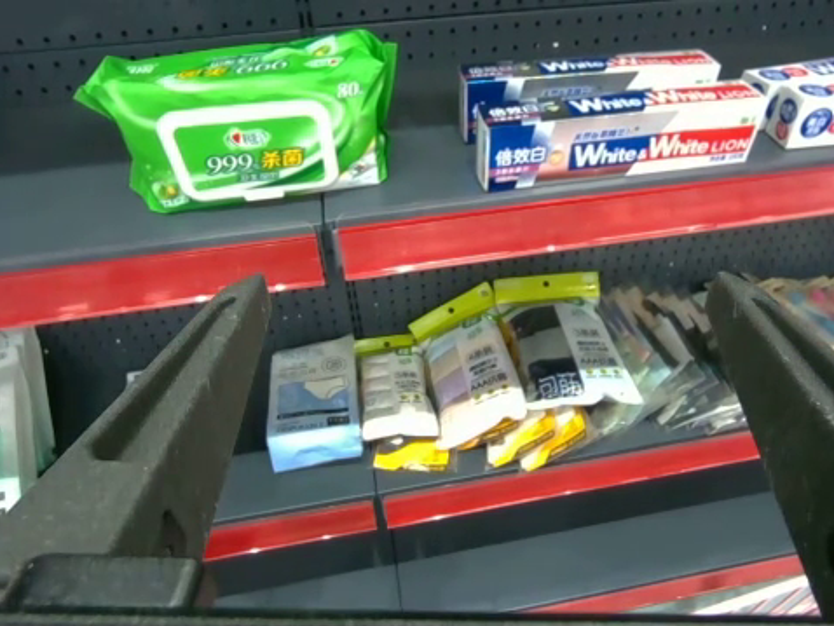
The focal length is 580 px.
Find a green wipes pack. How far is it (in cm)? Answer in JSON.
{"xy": [252, 121], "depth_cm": 38.4}
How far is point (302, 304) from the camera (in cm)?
79.0
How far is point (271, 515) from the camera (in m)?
0.690
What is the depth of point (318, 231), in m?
0.421
